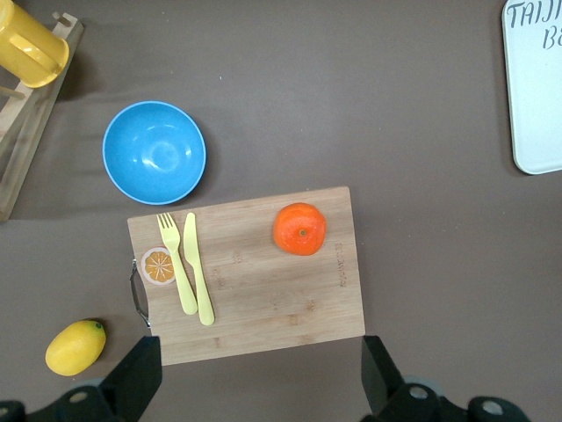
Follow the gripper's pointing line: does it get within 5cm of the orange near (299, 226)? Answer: Yes
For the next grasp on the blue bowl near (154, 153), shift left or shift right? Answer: left
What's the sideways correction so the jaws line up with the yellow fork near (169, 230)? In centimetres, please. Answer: left by 15.8
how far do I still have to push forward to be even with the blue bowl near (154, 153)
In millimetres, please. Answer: 330
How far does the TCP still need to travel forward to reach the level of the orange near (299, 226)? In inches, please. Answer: 11.3
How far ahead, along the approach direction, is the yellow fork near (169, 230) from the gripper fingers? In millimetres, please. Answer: 333
